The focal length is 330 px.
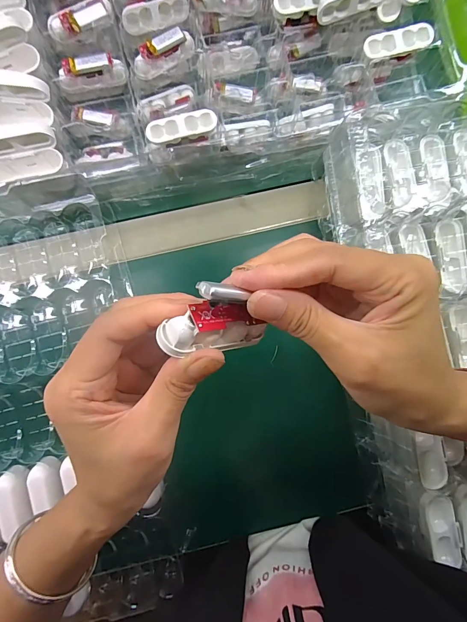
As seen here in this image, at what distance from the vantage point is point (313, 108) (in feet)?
1.11

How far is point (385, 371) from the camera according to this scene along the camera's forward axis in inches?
5.67

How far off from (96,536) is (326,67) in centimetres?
45.0

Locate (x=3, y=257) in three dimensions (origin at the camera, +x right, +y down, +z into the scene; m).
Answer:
(-0.233, -0.054, 0.332)

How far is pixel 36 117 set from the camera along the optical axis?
0.999 ft

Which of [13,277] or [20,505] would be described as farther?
[13,277]

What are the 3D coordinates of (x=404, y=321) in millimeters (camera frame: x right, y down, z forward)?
(78, 5, 148)

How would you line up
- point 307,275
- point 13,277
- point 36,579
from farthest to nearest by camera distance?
point 13,277 → point 36,579 → point 307,275

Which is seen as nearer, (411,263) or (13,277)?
(411,263)

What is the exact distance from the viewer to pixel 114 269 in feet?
1.10

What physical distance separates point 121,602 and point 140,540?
48 millimetres

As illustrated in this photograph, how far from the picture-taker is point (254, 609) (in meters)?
0.23

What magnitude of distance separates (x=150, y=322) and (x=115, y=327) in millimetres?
16

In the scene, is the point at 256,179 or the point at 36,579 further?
the point at 256,179

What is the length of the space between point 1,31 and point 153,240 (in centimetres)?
20.4

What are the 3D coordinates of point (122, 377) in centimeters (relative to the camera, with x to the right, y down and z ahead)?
(-6.3, 3.8, 18.7)

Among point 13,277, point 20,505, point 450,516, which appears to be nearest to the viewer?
point 450,516

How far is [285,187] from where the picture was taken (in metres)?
0.34

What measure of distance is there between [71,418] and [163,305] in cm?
7.0

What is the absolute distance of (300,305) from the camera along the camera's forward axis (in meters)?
0.15

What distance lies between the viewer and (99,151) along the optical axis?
0.33m

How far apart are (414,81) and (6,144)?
0.39m

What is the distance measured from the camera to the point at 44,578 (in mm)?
201
